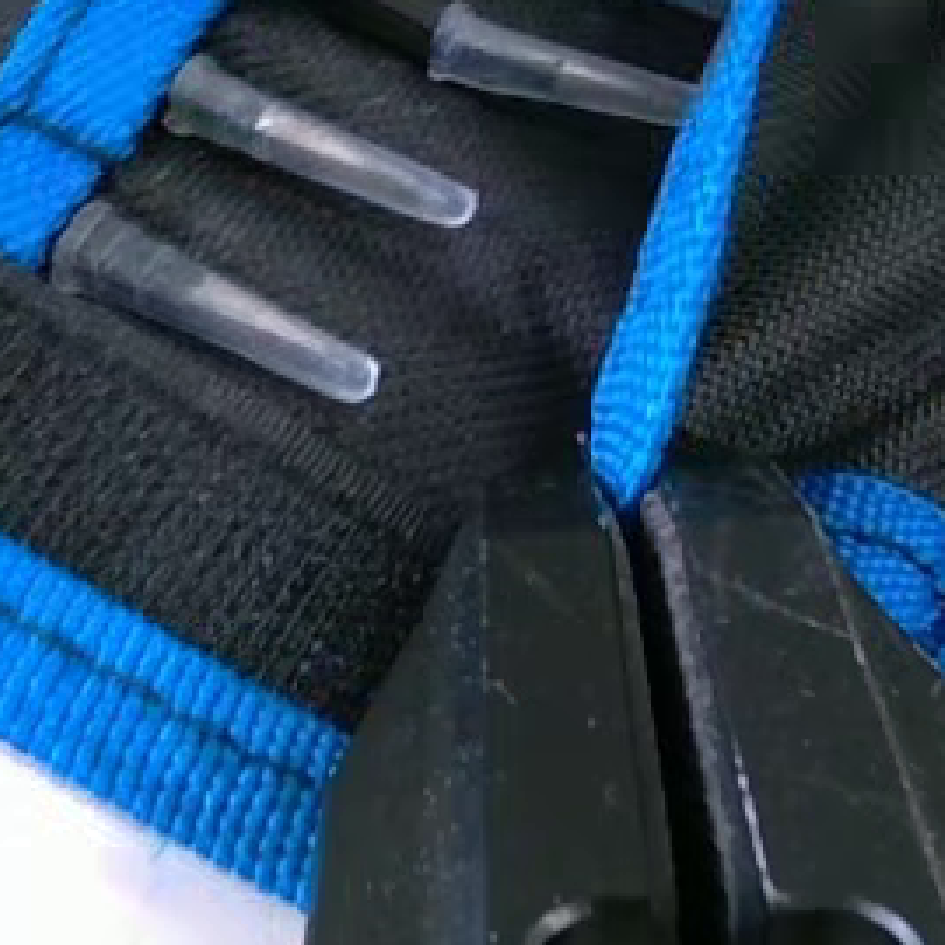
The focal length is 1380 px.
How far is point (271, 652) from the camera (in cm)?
8.9
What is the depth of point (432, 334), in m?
0.10
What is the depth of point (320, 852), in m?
0.06
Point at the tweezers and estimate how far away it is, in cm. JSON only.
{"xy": [407, 169], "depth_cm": 10.6}
